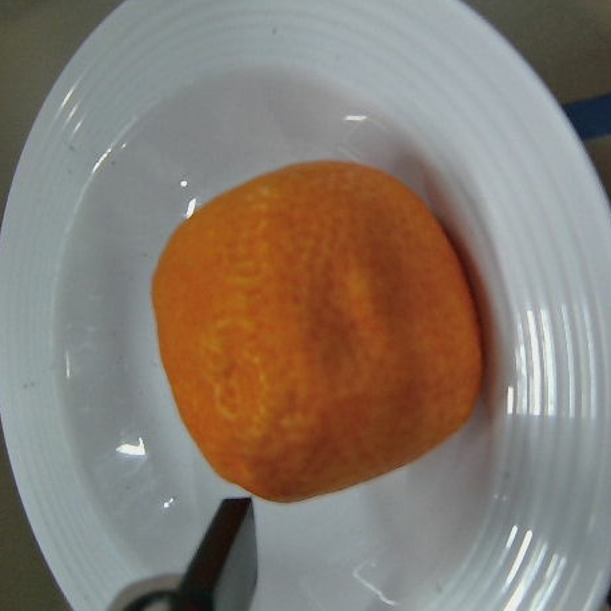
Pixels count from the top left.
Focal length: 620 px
**I need the plate at pixel 222,78 at the orange at pixel 316,320. Do I move it left or right in the picture?**
right

**Tell me whether the plate at pixel 222,78 needs to go down or up in the image to reach the orange at pixel 316,320.**
down

**fingertips past the plate at pixel 222,78 after moving the gripper 50 mm forward?**
yes

**Would carrying the plate at pixel 222,78 to the orange at pixel 316,320 move it farther from the camera or closer to the camera?**
closer

